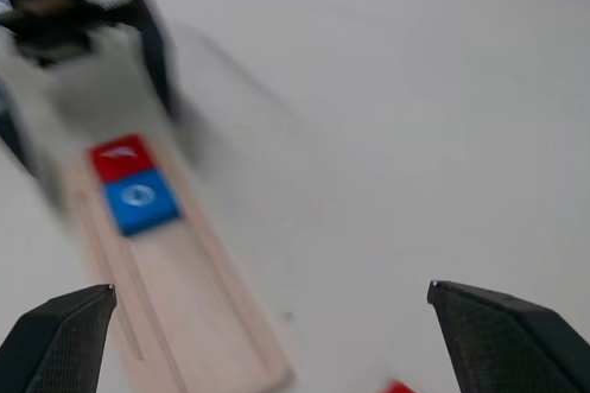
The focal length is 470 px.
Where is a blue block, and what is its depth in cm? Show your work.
Position in the image: (141, 202)
Endpoints: (112, 212), (170, 191)
Size in pixels = sqrt((170 - 112)^2 + (212 - 191)^2) = 62 px
True size: about 3.2 cm
Depth = focal length * true size / size in pixels = 470 * 3.2 / 62 = 24.3 cm
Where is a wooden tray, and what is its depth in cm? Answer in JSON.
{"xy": [200, 349], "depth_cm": 20.3}
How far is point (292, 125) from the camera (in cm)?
29.0
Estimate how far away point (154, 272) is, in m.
0.225
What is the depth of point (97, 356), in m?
0.091
